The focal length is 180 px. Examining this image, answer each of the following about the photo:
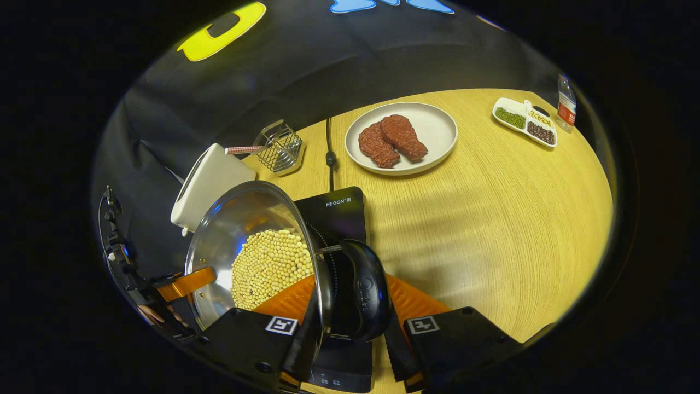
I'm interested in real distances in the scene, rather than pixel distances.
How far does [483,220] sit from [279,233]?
0.853 ft

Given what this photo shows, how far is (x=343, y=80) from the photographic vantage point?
1.146 feet

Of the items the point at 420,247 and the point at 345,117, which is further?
the point at 345,117

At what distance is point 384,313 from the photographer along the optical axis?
0.076m

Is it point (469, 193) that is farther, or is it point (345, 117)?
point (345, 117)

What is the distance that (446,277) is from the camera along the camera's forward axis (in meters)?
0.164

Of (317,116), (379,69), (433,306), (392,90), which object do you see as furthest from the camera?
(317,116)

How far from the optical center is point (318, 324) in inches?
2.88

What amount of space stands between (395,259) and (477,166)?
199 mm

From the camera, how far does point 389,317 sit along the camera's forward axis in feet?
0.240

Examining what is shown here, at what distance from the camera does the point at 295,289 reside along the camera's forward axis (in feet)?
0.347

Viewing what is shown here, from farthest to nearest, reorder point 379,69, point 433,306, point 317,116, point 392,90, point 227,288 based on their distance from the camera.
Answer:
point 317,116 → point 392,90 → point 379,69 → point 227,288 → point 433,306

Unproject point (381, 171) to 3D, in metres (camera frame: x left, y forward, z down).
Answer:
(-0.045, 0.254, -0.050)

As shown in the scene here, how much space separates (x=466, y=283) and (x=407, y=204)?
0.474 ft

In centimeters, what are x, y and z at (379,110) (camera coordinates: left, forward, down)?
(-6.2, 33.9, -22.7)

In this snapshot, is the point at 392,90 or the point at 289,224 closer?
the point at 289,224

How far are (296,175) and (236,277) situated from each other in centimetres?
26.2

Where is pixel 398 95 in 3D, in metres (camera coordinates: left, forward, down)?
(-0.128, 0.386, -0.328)

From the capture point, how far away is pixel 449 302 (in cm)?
14.5

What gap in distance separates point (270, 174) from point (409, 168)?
0.349 metres

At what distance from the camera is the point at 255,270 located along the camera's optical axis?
19.3cm

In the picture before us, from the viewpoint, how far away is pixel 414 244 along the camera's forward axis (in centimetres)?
20.2

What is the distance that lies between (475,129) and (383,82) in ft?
0.891
